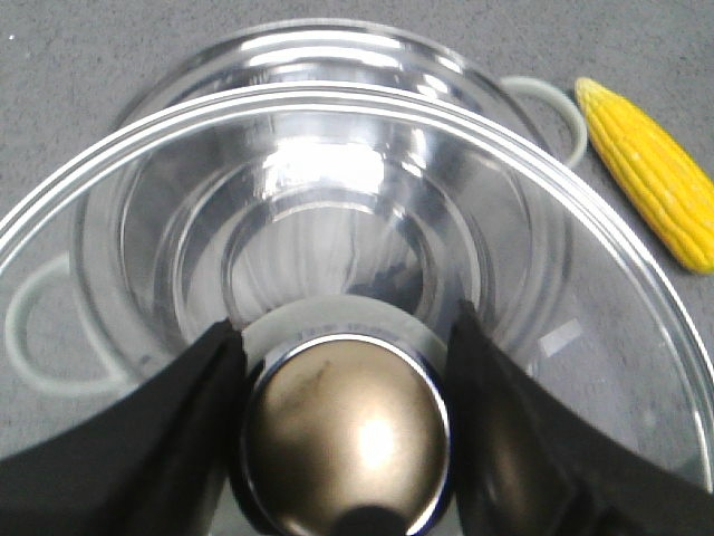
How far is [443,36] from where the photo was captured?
1.721ft

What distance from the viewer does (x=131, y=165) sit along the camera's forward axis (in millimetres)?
169

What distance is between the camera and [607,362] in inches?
14.72

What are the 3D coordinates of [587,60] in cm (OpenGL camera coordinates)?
(21.4, 17.0, -51.3)

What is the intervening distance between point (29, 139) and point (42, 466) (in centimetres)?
44.8

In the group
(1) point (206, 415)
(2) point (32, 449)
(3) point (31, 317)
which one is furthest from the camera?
(3) point (31, 317)

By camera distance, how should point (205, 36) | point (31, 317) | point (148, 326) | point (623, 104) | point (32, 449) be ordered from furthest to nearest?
point (205, 36) → point (623, 104) → point (31, 317) → point (148, 326) → point (32, 449)

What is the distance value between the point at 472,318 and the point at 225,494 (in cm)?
6.0

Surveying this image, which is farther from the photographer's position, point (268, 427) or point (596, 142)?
point (596, 142)

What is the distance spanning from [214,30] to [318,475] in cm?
50.2

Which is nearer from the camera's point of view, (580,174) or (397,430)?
(397,430)

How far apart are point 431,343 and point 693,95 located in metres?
0.492

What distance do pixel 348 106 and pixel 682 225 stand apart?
31.7 centimetres

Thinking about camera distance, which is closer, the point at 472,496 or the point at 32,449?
the point at 32,449

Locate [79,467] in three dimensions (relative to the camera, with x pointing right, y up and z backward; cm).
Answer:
(-3.3, -2.7, -6.6)

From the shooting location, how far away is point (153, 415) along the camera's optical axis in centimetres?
7.9

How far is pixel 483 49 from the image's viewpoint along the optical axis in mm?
517

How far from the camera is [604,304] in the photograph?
387mm

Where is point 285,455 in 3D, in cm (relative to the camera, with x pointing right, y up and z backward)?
(-1.3, -3.7, -9.7)

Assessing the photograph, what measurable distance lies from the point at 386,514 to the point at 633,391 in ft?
1.082

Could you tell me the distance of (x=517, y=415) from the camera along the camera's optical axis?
86 mm

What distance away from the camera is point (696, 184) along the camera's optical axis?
390 mm

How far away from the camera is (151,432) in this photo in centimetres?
7.5
